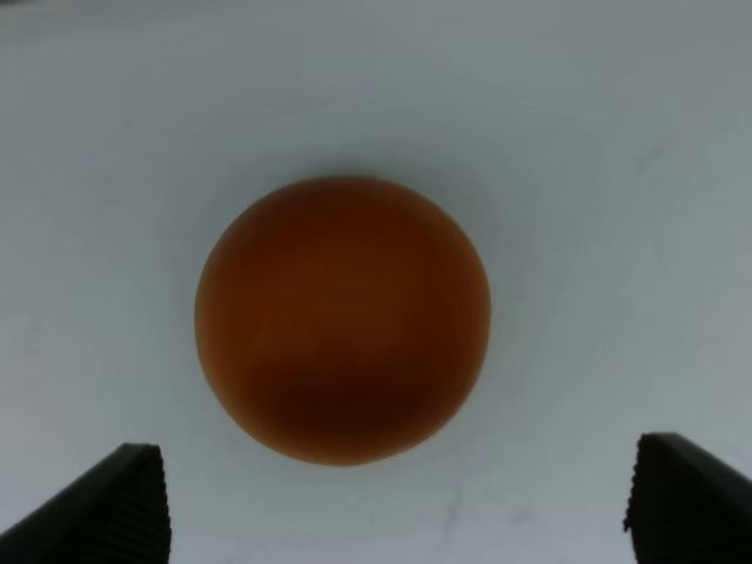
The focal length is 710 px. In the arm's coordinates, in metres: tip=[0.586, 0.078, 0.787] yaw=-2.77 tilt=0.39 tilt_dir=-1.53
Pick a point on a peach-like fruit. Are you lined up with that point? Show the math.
Peach-like fruit: at (343, 317)
Where the gripper would land: (366, 400)
Error right in the picture ≈ -0.009 m
Error up in the picture ≈ 0.024 m
Picture right, in the arm's axes = (cos(yaw), sin(yaw)) = (cos(-2.77), sin(-2.77)) = (-0.932, -0.363)
Picture up, in the arm's axes = (-sin(yaw), cos(yaw)) = (0.363, -0.932)
Move = error right × picture right + error up × picture up = -0.009 × (-0.932, -0.363) + 0.024 × (0.363, -0.932) = (0.017, -0.019) m
Target = tip + move = (0.586, 0.078) + (0.017, -0.019) = (0.603, 0.059) m
Distance to move = √(0.017² + (-0.019)²) = 0.025 m
Lined up (within 0.02 m)? 0.025 ≥ 0.02, so no
